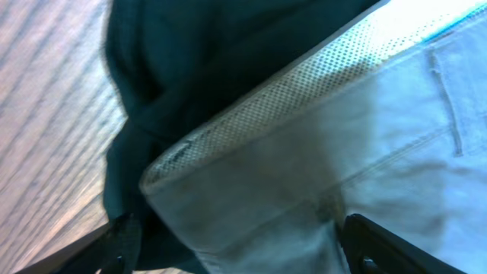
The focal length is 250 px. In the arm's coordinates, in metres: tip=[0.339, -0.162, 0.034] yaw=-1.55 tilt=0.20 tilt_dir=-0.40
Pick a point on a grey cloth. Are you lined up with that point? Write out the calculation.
Grey cloth: pixel (377, 156)
Spot straight below the gripper: (237, 200)
Error right in the image: about 0.069 m
Error up in the image: about 0.018 m
Image right, in the arm's axes = (cos(yaw), sin(yaw)) = (cos(-1.55), sin(-1.55)) = (0.021, -1.000)
Image up, in the arm's axes = (-sin(yaw), cos(yaw)) = (1.000, 0.021)
Move = error right * image right + error up * image up = 0.069 * (0.021, -1.000) + 0.018 * (1.000, 0.021) = (0.019, -0.069) m
Goal = tip + move = (0.339, -0.162) + (0.019, -0.069) = (0.358, -0.231) m
Distance to move = sqrt(0.019^2 + (-0.069)^2) = 0.072 m
Lined up (within 0.02 m)? 0.072 >= 0.02, so no
